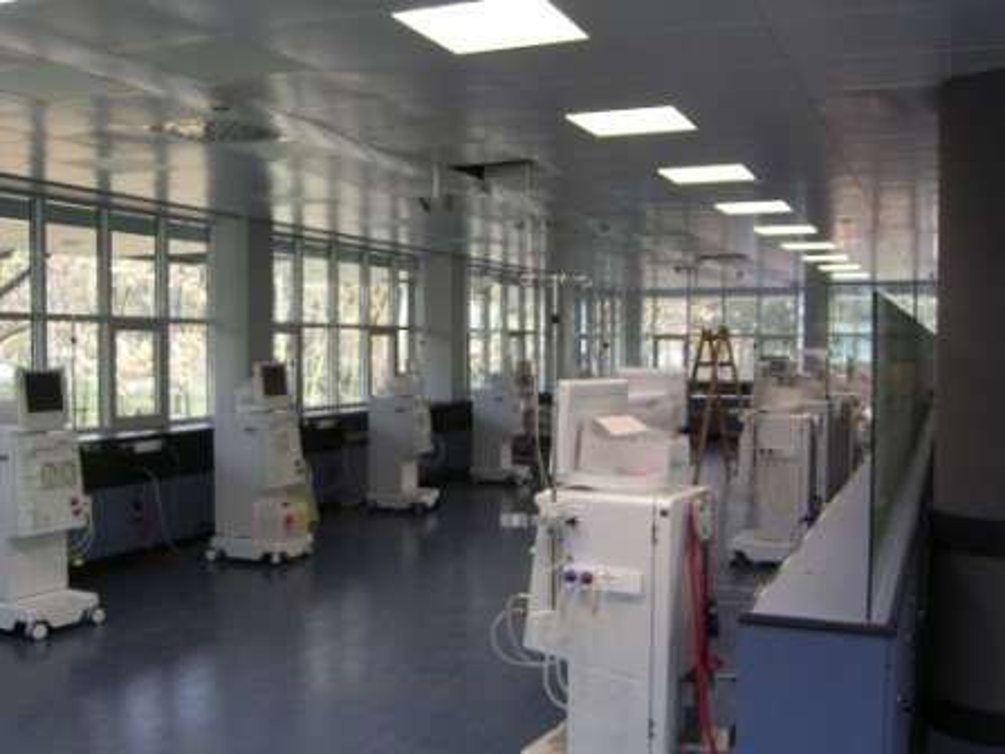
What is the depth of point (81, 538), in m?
6.18
